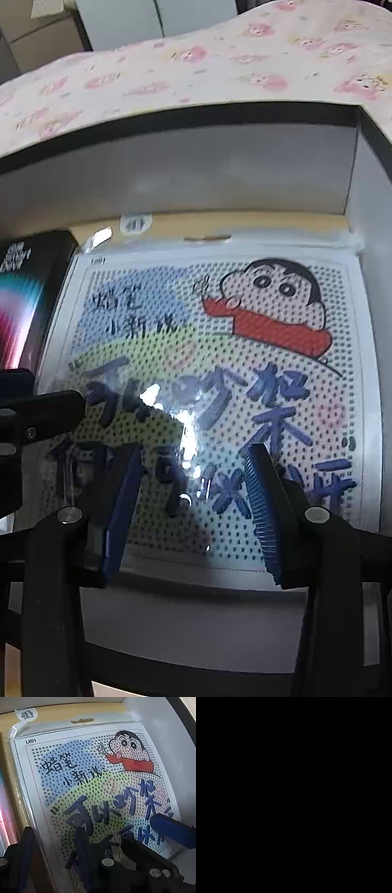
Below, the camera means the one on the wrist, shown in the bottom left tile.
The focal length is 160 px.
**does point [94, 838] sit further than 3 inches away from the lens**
yes

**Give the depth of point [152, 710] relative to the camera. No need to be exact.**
about 7 inches

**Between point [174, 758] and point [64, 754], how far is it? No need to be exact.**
about 5 inches

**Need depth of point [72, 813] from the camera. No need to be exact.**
about 5 inches

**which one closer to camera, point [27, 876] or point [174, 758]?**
point [27, 876]

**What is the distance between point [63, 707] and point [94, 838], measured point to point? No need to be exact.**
about 6 inches

